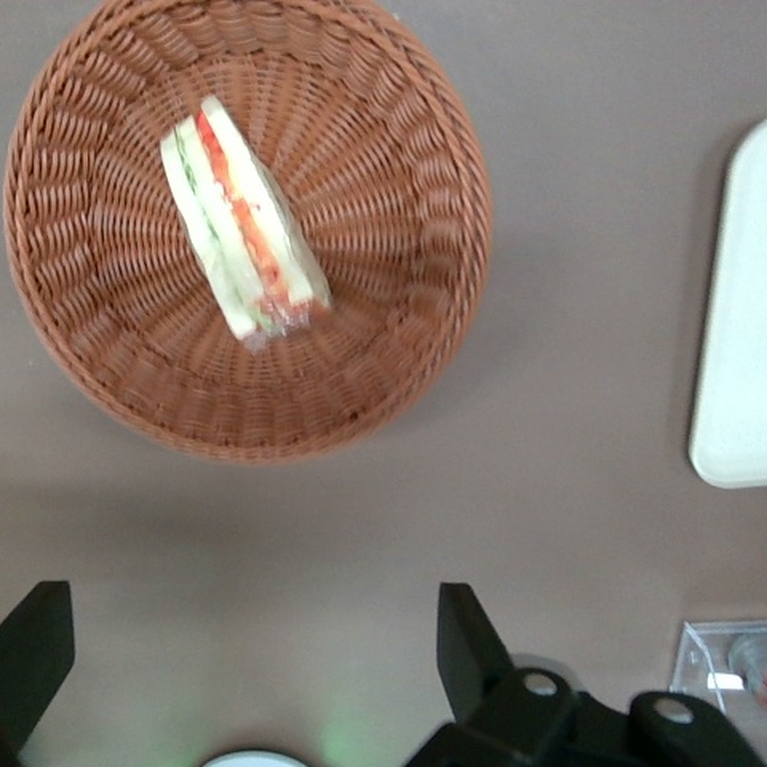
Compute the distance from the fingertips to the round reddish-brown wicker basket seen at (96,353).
30.0 cm
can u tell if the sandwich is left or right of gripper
Left
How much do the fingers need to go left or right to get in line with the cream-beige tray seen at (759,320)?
Right 33.6 cm
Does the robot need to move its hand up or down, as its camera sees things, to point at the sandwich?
Up
